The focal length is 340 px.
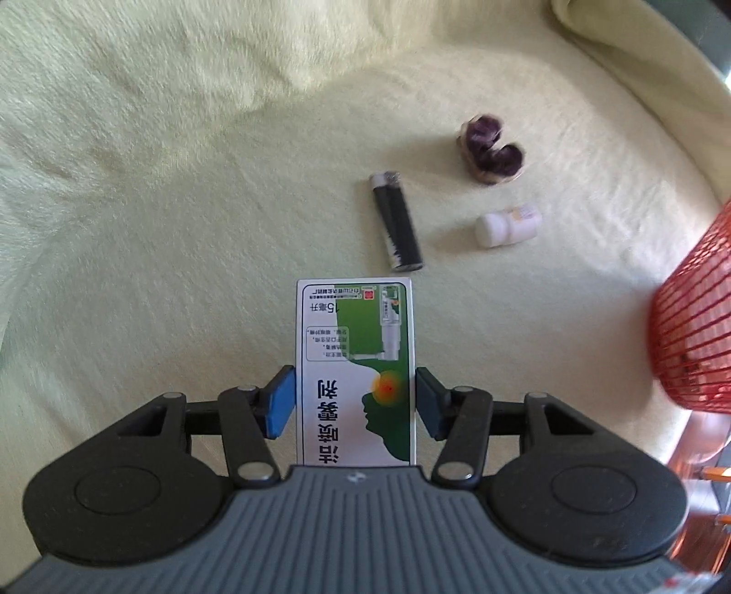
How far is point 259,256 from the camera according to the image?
24.0 cm

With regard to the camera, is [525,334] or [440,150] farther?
[440,150]

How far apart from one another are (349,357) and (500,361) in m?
0.13

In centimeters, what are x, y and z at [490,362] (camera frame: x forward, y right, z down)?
(22.3, 9.3, 4.5)

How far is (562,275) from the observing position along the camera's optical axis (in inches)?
9.58

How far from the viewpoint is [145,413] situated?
0.08 meters

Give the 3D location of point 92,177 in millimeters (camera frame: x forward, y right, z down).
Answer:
(187, -187, -85)

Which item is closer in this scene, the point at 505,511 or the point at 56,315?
the point at 505,511

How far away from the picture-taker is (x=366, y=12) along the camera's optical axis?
0.733 ft

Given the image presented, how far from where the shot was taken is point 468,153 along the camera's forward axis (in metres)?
0.24

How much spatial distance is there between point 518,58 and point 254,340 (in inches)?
17.27

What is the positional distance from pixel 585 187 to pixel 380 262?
0.735ft

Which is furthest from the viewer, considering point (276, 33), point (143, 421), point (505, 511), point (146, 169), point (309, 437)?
point (146, 169)

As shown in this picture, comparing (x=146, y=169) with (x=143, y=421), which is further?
(x=146, y=169)

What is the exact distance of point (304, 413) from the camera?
133mm

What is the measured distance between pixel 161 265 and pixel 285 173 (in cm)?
12.0

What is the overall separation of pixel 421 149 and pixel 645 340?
268 millimetres

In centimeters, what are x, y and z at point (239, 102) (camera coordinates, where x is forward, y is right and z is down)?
(23.6, -9.1, -15.4)

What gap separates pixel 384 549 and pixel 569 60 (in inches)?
22.81

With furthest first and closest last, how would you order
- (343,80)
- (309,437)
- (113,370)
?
(343,80), (113,370), (309,437)

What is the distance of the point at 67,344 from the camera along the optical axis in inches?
8.52

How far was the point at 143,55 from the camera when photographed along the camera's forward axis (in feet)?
0.43

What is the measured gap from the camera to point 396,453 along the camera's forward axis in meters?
0.13
